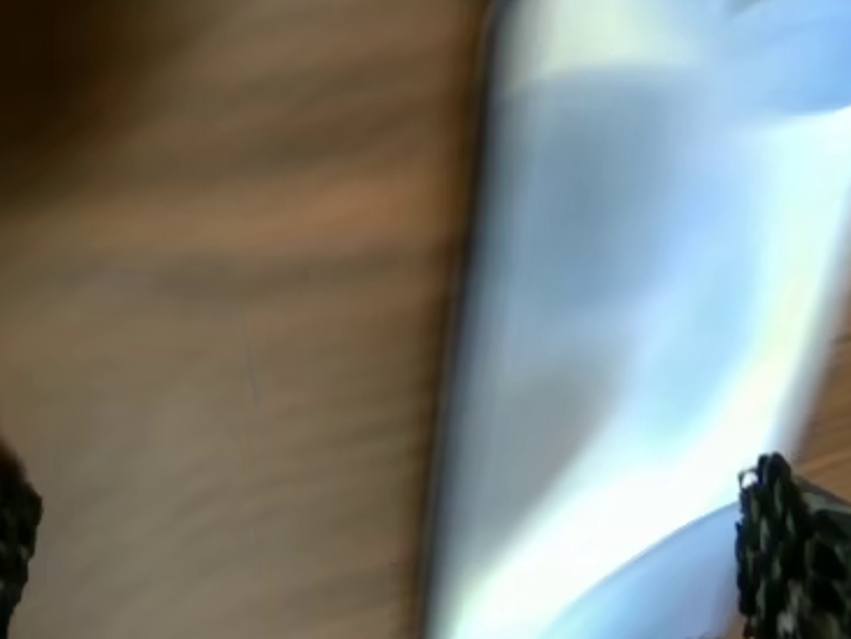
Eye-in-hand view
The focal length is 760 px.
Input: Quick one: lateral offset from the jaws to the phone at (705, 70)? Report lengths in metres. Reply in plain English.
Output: 0.048 metres right or so.
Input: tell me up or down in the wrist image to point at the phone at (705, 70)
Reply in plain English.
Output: Up, in its own frame.
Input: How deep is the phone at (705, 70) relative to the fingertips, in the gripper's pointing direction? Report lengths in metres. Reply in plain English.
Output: I'd say 0.041 metres.
